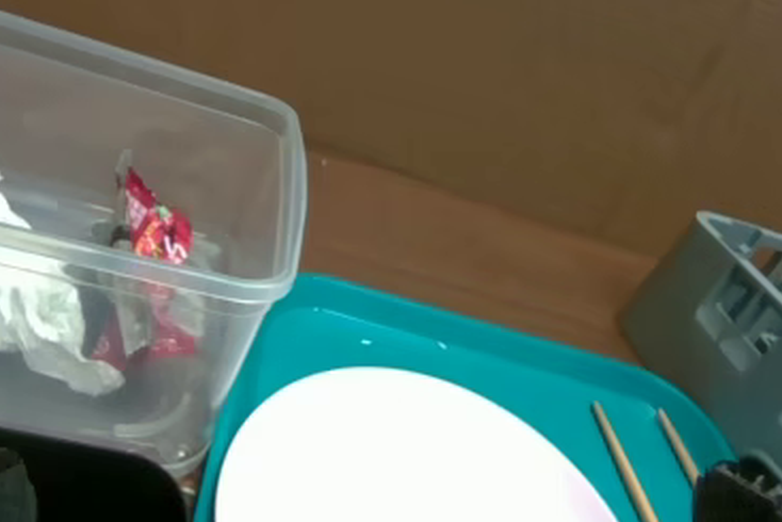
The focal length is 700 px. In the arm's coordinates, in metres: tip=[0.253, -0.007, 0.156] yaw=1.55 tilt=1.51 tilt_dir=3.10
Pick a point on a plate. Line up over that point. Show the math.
Plate: pixel (416, 497)
Where the gripper would land: below the image
Offset right in the image: about 0.083 m
Offset up in the image: about 0.146 m
Image right, in the arm's axes = (cos(yaw), sin(yaw)) = (cos(1.55), sin(1.55)) = (0.021, 1.000)
Image up, in the arm's axes = (-sin(yaw), cos(yaw)) = (-1.000, 0.021)
Move = offset right * image right + offset up * image up = 0.083 * (0.021, 1.000) + 0.146 * (-1.000, 0.021) = (-0.144, 0.086) m
Target = tip + move = (0.253, -0.007) + (-0.144, 0.086) = (0.109, 0.079) m
Distance to move = sqrt((-0.144)^2 + 0.086^2) = 0.168 m
Lined up before the move (within 0.02 m)? 0.168 >= 0.02, so no
